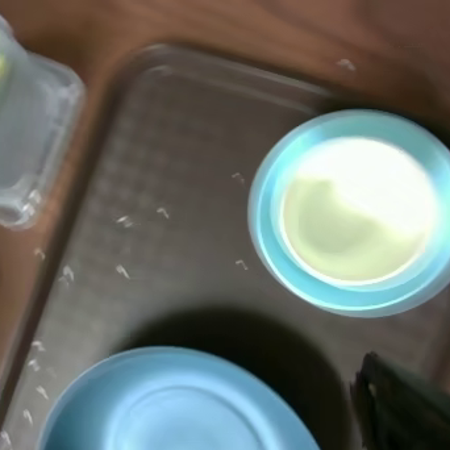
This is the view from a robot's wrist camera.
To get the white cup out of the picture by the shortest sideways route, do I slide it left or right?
right

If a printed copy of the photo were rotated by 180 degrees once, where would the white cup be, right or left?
left

